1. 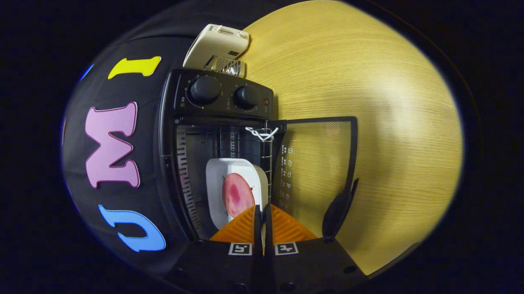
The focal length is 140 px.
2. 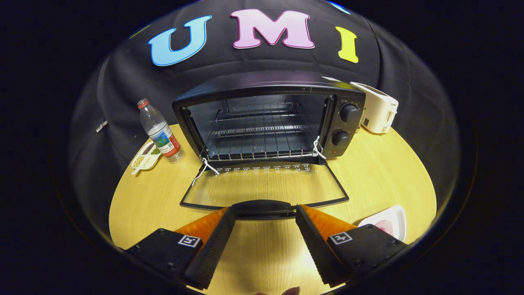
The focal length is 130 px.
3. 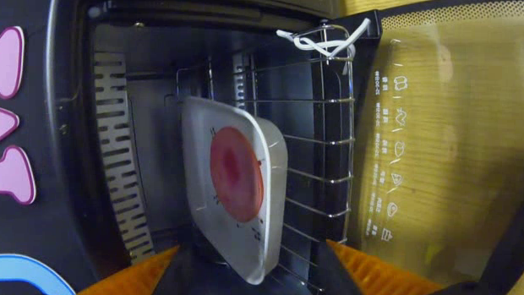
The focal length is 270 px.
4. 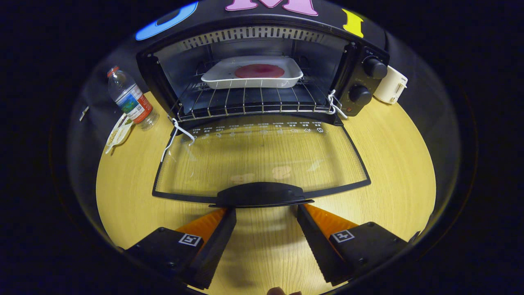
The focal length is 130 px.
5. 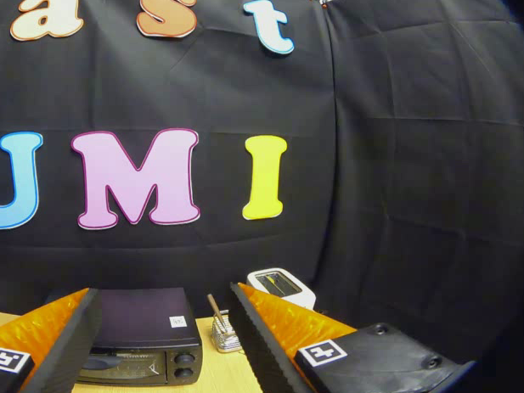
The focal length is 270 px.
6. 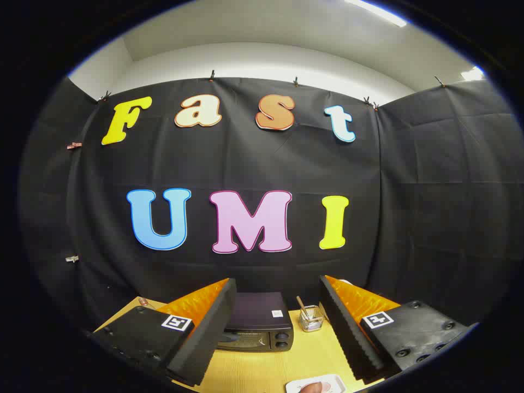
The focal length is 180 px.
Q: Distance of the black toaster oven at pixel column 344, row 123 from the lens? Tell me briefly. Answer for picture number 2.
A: Estimated at 8.0 in.
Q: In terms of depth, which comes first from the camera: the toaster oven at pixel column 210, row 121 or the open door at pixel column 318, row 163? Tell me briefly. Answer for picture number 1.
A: The toaster oven, it seems.
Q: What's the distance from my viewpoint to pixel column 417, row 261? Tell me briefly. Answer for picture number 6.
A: About 21.5 in from the camera.
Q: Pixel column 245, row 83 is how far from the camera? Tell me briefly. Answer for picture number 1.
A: Roughly 6.7 in from the viewpoint.
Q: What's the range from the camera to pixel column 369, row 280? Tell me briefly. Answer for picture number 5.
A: 37.1 in.
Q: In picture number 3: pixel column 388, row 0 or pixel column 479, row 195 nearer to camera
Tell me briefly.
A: The closer one is pixel column 479, row 195.
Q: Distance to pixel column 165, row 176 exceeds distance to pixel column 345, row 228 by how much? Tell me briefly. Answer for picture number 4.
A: Roughly 3.4 in.
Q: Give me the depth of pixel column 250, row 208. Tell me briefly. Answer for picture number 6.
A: Looks like 27.5 in.
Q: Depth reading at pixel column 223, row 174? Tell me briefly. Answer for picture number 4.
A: Somewhere near 6.6 in.
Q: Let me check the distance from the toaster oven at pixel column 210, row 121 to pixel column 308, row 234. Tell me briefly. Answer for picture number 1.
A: Straight line: 6.3 in.
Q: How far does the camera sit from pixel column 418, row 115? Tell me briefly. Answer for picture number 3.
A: About 6.1 in from the camera.
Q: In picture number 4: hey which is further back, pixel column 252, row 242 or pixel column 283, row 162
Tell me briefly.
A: Pixel column 283, row 162 is farther.
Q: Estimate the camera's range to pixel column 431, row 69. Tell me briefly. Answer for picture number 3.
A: That's 5.6 in.
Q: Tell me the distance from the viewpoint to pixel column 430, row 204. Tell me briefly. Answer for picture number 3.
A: The depth is 6.0 in.
